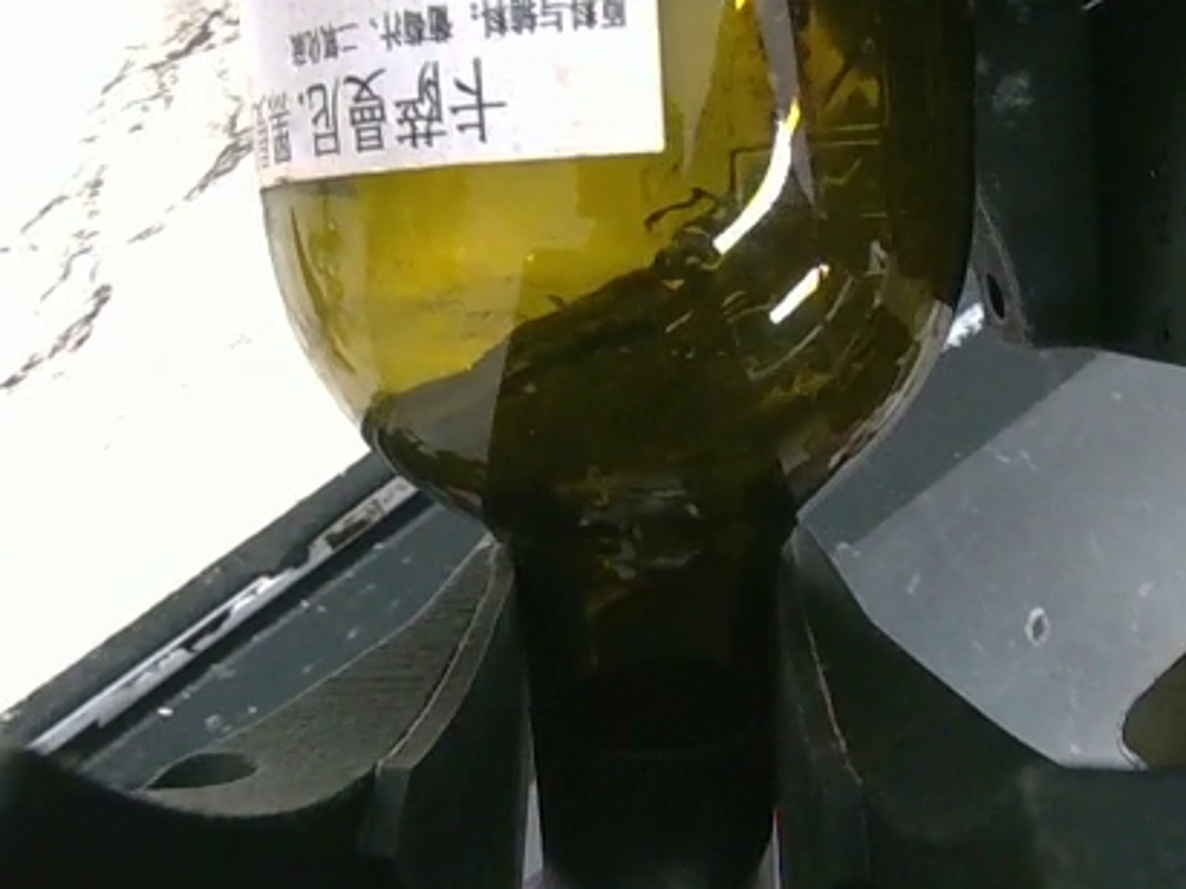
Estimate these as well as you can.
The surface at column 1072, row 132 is 11 cm above the work surface.
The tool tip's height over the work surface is 12 cm.
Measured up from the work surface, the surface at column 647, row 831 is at 16 cm.
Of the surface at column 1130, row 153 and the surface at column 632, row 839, the surface at column 1130, row 153 is lower.
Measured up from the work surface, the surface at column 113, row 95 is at 0 cm.
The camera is 22 cm above the work surface.
